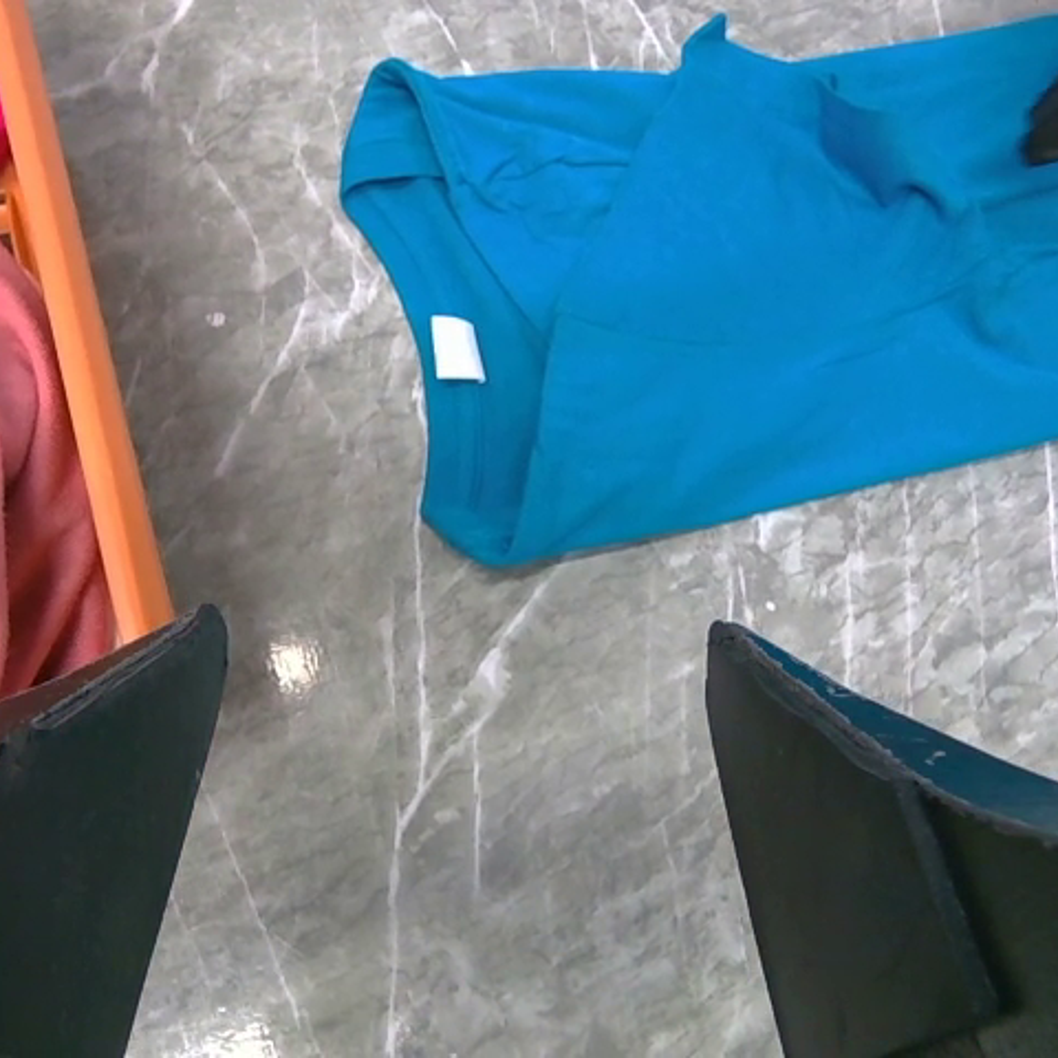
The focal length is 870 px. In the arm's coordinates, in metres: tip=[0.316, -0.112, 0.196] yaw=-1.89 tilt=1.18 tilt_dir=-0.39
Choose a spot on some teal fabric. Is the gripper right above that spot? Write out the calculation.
Teal fabric: at (752, 281)
Going straight down, the gripper lands at: (395, 719)
Gap right in the picture: about 0.148 m
Gap up in the picture: about 0.196 m
Picture right, in the arm's axes = (cos(yaw), sin(yaw)) = (cos(-1.89), sin(-1.89)) = (-0.314, -0.949)
Picture up, in the arm's axes = (-sin(yaw), cos(yaw)) = (0.949, -0.314)
Move = gap right * picture right + gap up * picture up = 0.148 * (-0.314, -0.949) + 0.196 * (0.949, -0.314) = (0.140, -0.202) m
Goal = tip + move = (0.316, -0.112) + (0.140, -0.202) = (0.456, -0.314) m
Distance to move = sqrt(0.140^2 + (-0.202)^2) = 0.246 m
Lined up (within 0.02 m)? 0.246 >= 0.02, so no
